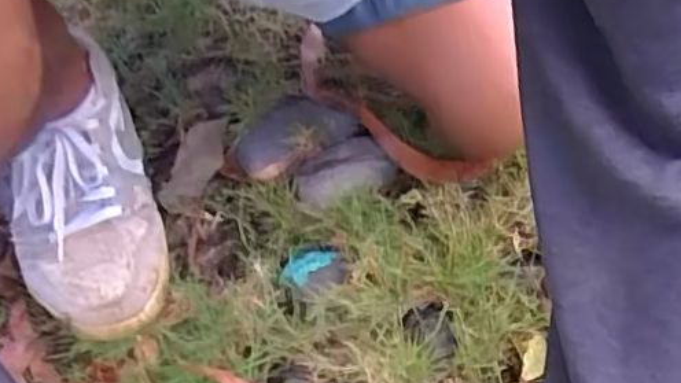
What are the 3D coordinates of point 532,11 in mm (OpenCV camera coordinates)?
(78, -73, 330)

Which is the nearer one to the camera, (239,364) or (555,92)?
(555,92)

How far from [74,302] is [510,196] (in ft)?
1.014

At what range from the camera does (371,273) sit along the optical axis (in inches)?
21.18

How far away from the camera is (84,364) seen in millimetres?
565

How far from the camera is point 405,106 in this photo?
0.609 meters

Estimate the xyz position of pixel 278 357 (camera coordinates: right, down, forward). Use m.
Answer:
(-0.043, 0.114, 0.546)

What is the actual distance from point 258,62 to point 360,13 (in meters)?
0.202

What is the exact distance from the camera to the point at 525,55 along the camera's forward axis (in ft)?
1.130

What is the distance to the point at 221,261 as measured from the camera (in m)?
0.607

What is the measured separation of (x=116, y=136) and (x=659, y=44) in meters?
0.431

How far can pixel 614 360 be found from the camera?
302 mm

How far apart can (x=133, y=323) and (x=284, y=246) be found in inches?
4.70

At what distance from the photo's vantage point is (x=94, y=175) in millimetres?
574

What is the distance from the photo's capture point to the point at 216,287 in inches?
23.13

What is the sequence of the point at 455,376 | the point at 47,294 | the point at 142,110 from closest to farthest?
the point at 455,376 < the point at 47,294 < the point at 142,110

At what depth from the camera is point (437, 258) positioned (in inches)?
21.16

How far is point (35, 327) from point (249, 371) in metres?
0.164

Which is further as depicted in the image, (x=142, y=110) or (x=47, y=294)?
(x=142, y=110)

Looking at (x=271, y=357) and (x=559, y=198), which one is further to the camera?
(x=271, y=357)

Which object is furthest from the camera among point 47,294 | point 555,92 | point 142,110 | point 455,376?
point 142,110

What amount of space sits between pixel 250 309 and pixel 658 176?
13.36 inches

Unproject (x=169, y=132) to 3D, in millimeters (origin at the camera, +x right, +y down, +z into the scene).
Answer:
(-143, -49, 683)
